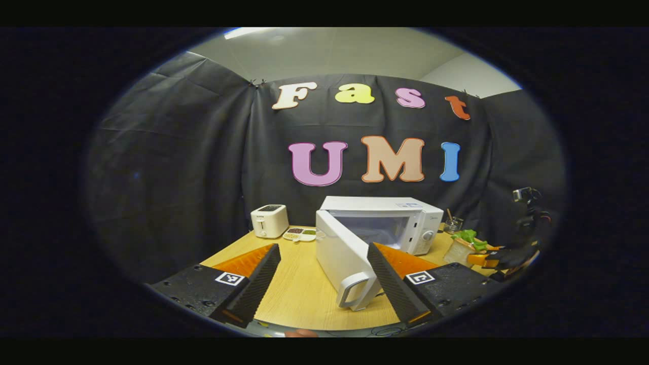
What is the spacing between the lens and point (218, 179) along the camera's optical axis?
0.726 metres

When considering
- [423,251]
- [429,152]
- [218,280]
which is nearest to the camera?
[218,280]

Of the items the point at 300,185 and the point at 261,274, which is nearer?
the point at 261,274

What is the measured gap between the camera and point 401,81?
2.340ft

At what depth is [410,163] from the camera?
2.436ft

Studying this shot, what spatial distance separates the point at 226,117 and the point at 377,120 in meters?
0.846

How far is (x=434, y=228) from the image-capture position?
41.8 cm

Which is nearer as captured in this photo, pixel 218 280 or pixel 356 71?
pixel 218 280

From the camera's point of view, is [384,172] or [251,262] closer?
[251,262]

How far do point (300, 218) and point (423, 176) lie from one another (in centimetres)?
69.7

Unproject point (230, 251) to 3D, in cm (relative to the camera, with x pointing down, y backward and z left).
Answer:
(31.8, -54.0, 39.7)

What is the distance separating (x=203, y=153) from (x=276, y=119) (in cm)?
45.5

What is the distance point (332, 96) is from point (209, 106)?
0.700 m

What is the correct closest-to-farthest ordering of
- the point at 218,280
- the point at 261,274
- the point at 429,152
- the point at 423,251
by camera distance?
the point at 218,280 < the point at 261,274 < the point at 423,251 < the point at 429,152

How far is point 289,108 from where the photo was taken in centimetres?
82.0

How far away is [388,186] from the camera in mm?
783

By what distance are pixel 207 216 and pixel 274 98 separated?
0.859 metres

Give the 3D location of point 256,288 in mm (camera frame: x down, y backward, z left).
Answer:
(78, -79, 46)

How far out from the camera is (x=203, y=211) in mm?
641

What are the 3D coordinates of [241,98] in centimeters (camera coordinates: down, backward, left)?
(-61.6, -78.0, 52.8)

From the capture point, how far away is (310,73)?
894 millimetres

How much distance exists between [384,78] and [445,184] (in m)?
0.788

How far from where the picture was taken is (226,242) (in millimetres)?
759
